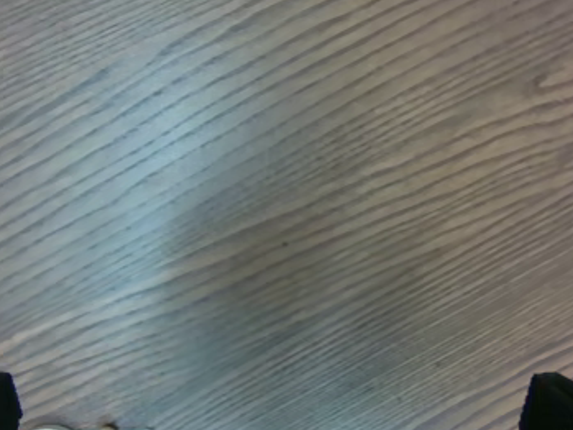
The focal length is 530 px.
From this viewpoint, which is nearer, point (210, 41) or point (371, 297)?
point (210, 41)

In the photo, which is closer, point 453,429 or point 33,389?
point 33,389

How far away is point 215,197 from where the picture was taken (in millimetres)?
325

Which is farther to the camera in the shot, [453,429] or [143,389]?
[453,429]

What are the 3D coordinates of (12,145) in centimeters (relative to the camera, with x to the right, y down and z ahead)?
(-16.2, -4.1, 30.5)

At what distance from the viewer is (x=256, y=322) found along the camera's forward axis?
0.332m

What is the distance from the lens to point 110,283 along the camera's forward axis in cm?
31.8

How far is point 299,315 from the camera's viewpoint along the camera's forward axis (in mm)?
336

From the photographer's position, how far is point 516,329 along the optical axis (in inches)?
14.12

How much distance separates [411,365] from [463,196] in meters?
0.114

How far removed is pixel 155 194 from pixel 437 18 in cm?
20.9

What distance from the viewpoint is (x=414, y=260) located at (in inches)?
13.60

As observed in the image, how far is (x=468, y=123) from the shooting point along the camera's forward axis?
346 millimetres

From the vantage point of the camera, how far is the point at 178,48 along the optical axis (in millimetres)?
317

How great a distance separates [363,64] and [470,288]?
0.159 meters

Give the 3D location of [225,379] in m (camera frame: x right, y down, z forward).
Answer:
(-0.038, 0.103, 0.331)

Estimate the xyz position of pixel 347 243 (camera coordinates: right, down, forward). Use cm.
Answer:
(3.8, 1.8, 33.8)

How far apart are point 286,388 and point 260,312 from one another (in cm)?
5.1

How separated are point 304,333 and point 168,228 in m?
0.107

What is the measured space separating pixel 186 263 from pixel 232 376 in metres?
0.077

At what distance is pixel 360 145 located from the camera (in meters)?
0.336
